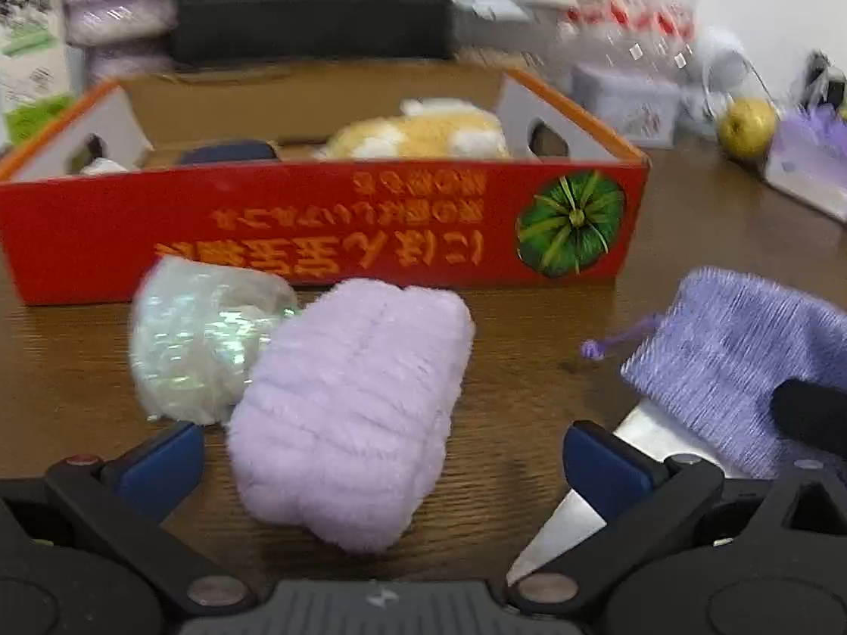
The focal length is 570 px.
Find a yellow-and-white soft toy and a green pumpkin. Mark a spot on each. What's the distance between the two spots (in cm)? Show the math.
Yellow-and-white soft toy: pixel (434, 129), depth ≈ 28.4 cm
Green pumpkin: pixel (569, 224), depth ≈ 26.4 cm
Gap in the image plane ≈ 8.2 cm
Depth gap = 28.4 - 26.4 = 2.0 cm
Straight-line distance = √(gap in the image plane² + depth gap²) = √(8.2² + 2.0²) = 8.4 cm
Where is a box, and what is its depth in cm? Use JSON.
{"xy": [527, 221], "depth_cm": 26.1}
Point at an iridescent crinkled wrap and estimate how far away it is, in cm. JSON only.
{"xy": [203, 323], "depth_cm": 16.8}
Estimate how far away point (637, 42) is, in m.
0.540
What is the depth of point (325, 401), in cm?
14.3
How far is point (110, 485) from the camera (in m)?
0.094
